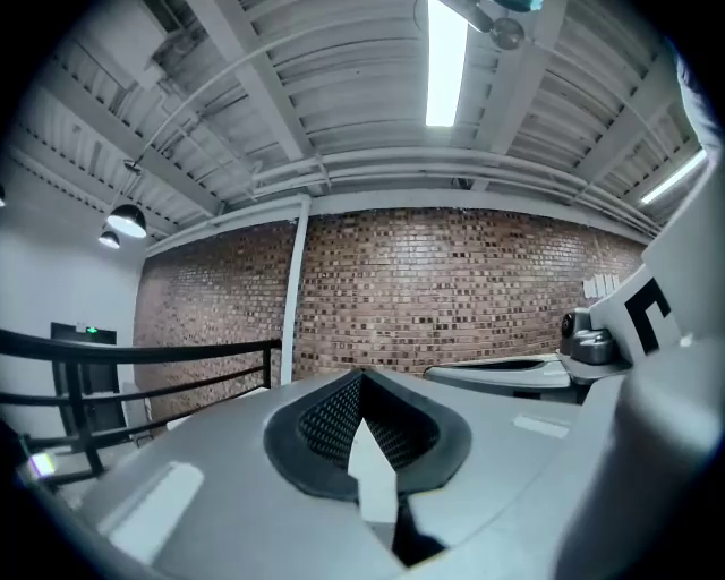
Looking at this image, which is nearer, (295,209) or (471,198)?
(471,198)

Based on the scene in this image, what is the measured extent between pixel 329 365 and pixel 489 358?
1.444 meters

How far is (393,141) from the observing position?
4.718 ft

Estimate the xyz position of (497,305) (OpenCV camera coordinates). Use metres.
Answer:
(1.256, 0.175, 1.316)

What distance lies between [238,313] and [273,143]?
6.403 ft

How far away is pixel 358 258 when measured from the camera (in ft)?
5.384

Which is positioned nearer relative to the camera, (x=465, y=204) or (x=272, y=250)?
(x=465, y=204)

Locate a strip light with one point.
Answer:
(445, 64)

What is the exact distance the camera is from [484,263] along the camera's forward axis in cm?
142.0

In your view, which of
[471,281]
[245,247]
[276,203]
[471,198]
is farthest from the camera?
[245,247]

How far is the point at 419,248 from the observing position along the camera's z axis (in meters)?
1.559

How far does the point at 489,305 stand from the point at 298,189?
2480 millimetres

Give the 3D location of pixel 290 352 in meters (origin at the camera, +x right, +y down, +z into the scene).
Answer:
(-0.614, 0.589, 1.395)

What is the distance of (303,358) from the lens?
1.516m

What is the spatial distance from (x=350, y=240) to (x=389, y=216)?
47.2 centimetres

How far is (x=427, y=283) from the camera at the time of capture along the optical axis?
1.477 m

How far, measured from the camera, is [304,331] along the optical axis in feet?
5.158

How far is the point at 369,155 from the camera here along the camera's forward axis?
4.152ft
